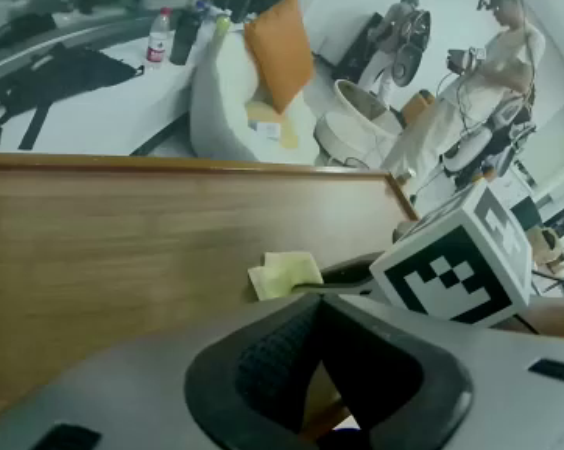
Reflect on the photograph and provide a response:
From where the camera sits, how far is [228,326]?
0.09 m

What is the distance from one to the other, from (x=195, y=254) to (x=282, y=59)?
1.10 meters

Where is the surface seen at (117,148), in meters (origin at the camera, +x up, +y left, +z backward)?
(0.248, 0.594, -0.737)

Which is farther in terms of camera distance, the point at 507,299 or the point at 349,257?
the point at 349,257

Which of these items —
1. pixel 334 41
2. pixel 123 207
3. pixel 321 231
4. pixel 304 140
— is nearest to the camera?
pixel 123 207

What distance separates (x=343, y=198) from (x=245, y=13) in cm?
177.1

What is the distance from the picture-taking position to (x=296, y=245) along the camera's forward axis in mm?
280

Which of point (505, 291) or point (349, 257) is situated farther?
point (349, 257)

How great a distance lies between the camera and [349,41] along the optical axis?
245.4cm

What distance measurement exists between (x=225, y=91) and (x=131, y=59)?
375 millimetres

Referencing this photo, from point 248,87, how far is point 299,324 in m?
1.16

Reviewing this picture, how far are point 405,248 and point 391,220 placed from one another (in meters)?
0.30

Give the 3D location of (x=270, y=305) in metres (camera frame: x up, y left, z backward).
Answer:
(-0.036, 0.005, -0.103)

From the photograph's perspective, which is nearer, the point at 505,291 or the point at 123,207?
the point at 505,291

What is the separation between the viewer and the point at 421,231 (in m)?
0.12

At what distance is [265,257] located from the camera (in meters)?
0.25

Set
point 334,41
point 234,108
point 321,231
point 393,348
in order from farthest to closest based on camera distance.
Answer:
point 334,41, point 234,108, point 321,231, point 393,348

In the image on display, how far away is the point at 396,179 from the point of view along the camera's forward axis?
1.412ft

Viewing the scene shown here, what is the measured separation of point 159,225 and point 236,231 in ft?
0.25

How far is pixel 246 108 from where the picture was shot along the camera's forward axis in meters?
1.09

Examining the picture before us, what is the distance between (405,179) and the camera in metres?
0.42

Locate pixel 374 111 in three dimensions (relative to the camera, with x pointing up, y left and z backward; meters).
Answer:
(0.901, -0.734, -1.635)

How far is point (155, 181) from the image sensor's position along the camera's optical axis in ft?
0.74
